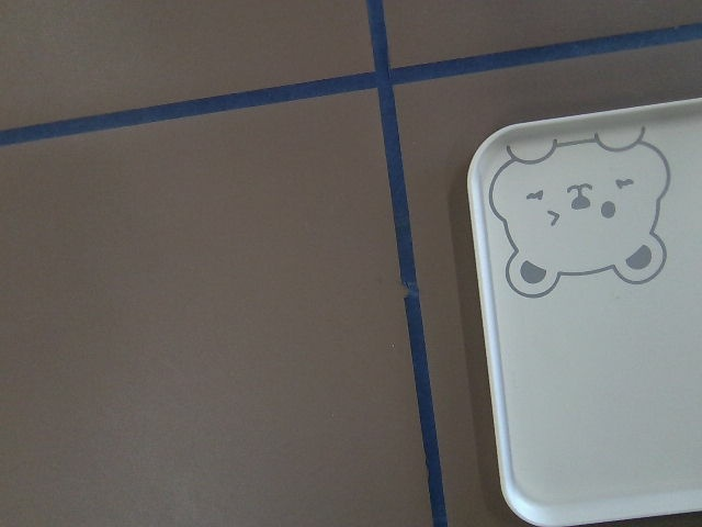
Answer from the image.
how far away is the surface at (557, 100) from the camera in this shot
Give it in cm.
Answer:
32.0 centimetres.
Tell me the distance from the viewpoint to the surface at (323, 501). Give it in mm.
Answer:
359 millimetres.
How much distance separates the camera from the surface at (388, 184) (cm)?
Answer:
33.1 centimetres.
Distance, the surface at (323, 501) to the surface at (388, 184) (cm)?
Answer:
22.4 centimetres.
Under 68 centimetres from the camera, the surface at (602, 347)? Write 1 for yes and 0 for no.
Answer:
1
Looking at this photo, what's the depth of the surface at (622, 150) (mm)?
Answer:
320 millimetres.
